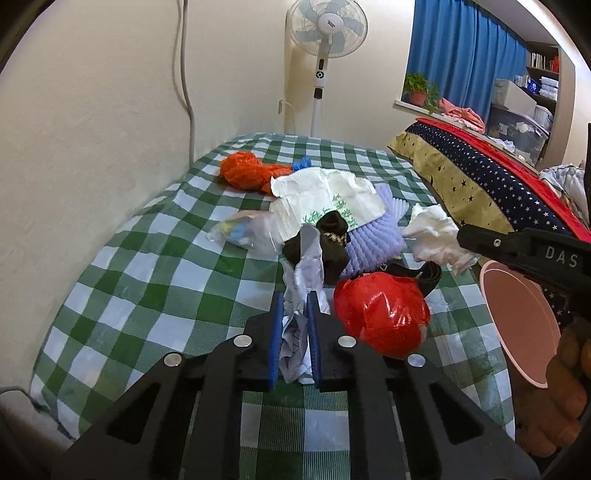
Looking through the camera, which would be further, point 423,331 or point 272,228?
point 272,228

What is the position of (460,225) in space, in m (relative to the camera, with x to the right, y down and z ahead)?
(0.495, -0.047, 0.555)

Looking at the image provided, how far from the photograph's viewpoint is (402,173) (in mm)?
440

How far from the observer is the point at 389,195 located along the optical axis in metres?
0.280

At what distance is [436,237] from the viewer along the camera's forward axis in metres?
0.160

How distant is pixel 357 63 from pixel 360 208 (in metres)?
1.460

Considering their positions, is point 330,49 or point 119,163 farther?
point 330,49

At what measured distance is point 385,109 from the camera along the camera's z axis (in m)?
1.307

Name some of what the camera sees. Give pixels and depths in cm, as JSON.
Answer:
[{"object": "creased white paper bag", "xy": [318, 199], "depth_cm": 24.4}, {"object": "green-checked bed", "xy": [155, 281], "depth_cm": 17.4}, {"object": "shiny red bag", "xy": [381, 314], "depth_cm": 14.9}, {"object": "glossy orange plastic bag", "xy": [244, 171], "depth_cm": 30.2}]

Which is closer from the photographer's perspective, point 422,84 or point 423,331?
point 423,331

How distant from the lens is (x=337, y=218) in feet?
0.701

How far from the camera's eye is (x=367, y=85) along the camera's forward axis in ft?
3.982

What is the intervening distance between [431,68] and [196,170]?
94.07 inches

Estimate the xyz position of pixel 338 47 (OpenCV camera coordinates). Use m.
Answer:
(0.235, -1.066, 0.897)

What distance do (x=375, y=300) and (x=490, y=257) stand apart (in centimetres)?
9.3

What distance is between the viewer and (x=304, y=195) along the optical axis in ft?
0.812

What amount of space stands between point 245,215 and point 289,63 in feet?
4.629

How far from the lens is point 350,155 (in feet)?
1.678
